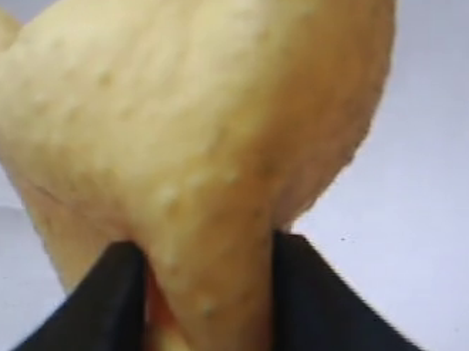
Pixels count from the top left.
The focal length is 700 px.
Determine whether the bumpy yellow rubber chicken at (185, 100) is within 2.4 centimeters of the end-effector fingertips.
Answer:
No
